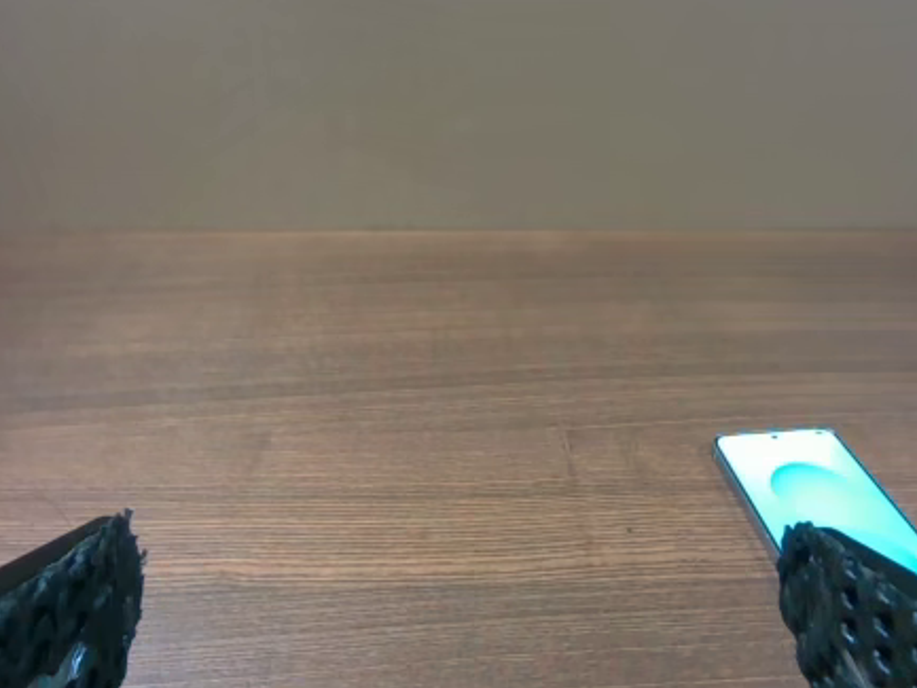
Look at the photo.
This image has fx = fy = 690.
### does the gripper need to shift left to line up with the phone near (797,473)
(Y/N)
N

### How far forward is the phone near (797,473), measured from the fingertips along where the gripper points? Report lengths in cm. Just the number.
20.6

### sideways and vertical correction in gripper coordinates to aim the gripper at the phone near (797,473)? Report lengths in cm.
right 16.3, down 15.3

